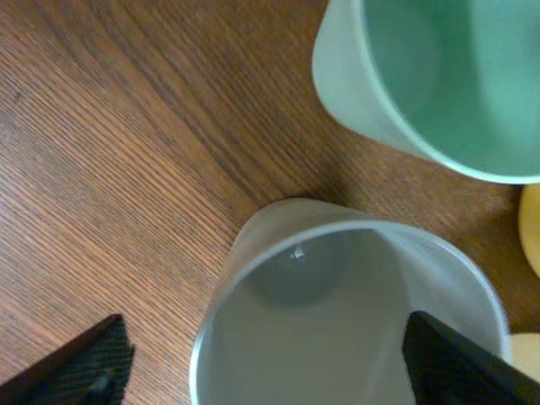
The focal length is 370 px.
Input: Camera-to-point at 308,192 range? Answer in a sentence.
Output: Along the camera's viewing axis, the point at 308,192 is 16.4 centimetres out.
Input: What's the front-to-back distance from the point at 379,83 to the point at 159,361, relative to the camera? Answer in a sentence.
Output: Depth-wise, the point at 159,361 exceeds the point at 379,83 by 9.9 centimetres.
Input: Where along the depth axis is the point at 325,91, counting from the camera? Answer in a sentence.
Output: Measured from the camera, the point at 325,91 is 13.7 centimetres away.
